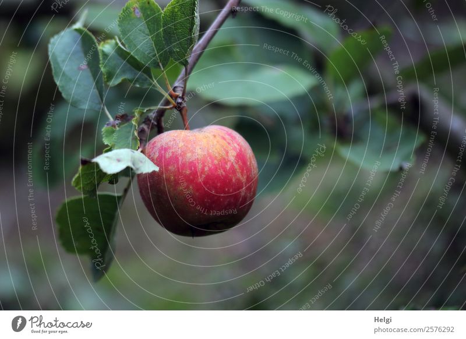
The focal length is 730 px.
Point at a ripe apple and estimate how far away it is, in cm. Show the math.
Pixel: (199, 180)
Edges: (142, 198), (256, 161)
Span in pixels = √((256 − 142)² + (198 − 161)²) = 120 px
True span ≈ 6.5 cm
Distance from the camera = focal length × true span ÷ span in pixels = 730 × 6.5 ÷ 120 = 39.5 cm
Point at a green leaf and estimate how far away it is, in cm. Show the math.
Pixel: (251, 83)
Edges: (189, 84), (316, 82)
Span in pixels = √((316 − 189)² + (84 − 82)²) = 127 px
True span ≈ 10.0 cm
Distance from the camera = focal length × true span ÷ span in pixels = 730 × 10.0 ÷ 127 = 57.5 cm
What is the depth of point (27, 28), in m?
0.757
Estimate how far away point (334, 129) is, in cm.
63.3
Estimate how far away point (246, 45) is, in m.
0.635
